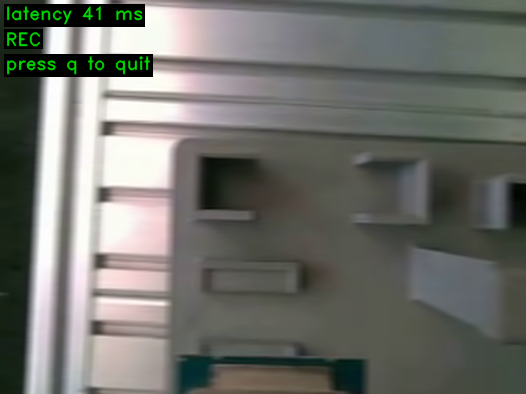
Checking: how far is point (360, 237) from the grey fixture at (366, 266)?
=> 1.7 cm
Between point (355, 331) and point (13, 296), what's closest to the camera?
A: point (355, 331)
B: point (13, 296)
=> A: point (355, 331)
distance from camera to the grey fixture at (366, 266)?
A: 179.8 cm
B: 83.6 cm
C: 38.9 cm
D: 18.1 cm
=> C: 38.9 cm
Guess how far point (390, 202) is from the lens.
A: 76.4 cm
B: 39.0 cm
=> B: 39.0 cm
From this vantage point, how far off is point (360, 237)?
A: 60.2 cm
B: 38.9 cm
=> B: 38.9 cm
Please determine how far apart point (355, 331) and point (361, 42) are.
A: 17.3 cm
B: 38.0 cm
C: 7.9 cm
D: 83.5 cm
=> A: 17.3 cm
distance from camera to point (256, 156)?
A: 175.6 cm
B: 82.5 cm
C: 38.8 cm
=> C: 38.8 cm
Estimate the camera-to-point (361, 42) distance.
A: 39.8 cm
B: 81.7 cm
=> A: 39.8 cm
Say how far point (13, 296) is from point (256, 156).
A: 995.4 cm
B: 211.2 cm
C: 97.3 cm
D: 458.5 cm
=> C: 97.3 cm
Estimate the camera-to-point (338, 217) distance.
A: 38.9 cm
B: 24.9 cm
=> A: 38.9 cm
